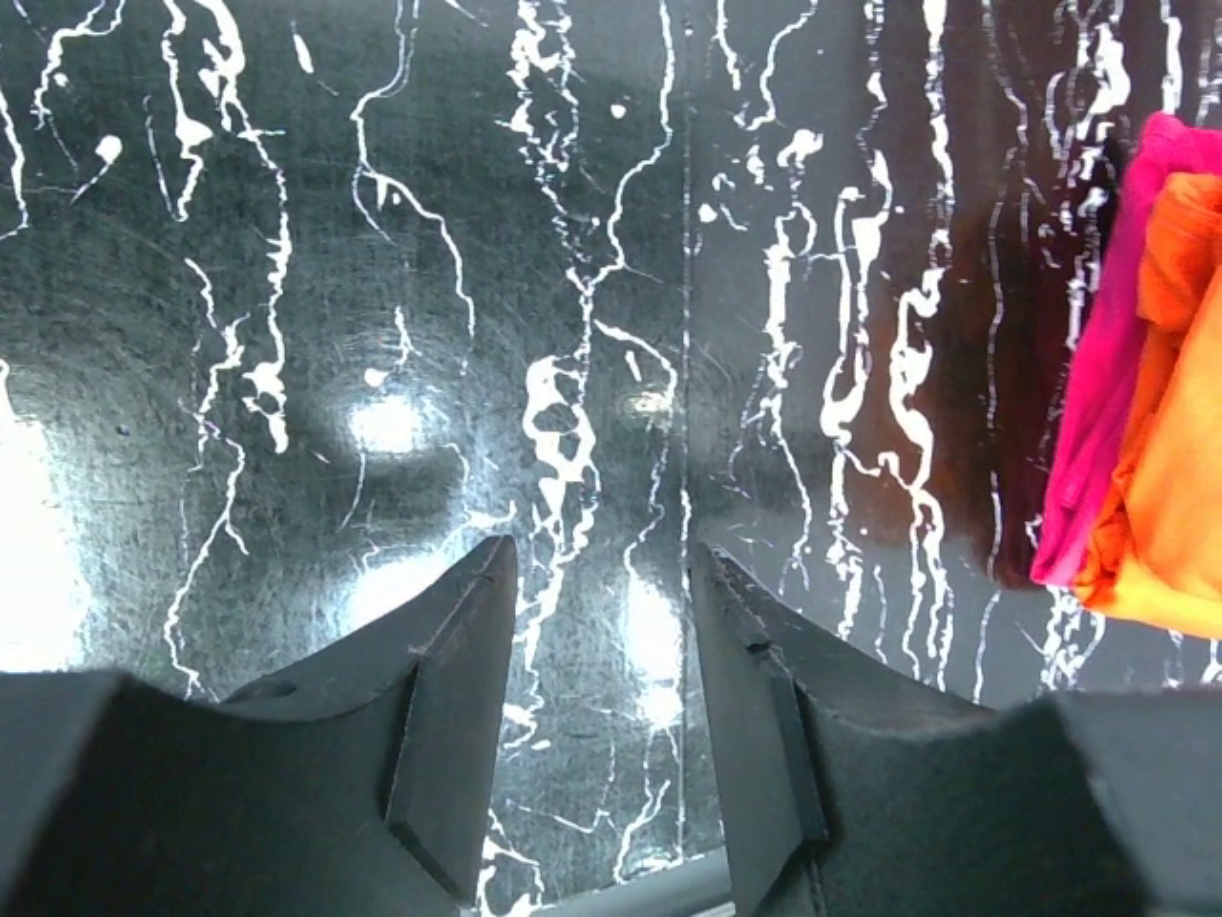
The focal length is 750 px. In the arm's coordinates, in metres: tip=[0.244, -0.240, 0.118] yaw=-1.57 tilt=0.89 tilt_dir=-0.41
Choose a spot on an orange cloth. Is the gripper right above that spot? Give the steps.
Orange cloth: at (1152, 568)
Going straight down, the gripper lands at: (460, 501)
Offset right in the picture ≈ 0.302 m
Offset up in the picture ≈ -0.038 m
Picture right, in the arm's axes = (cos(yaw), sin(yaw)) = (cos(-1.57), sin(-1.57)) = (0.001, -1.000)
Picture up, in the arm's axes = (-sin(yaw), cos(yaw)) = (1.000, 0.001)
Move = offset right × picture right + offset up × picture up = 0.302 × (0.001, -1.000) + (-0.038) × (1.000, 0.001) = (-0.038, -0.302) m
New position = tip + move = (0.244, -0.240) + (-0.038, -0.302) = (0.206, -0.542) m
Length of the move = √((-0.038)² + (-0.302)²) = 0.304 m
Lined up (within 0.02 m)? 0.304 ≥ 0.02, so no
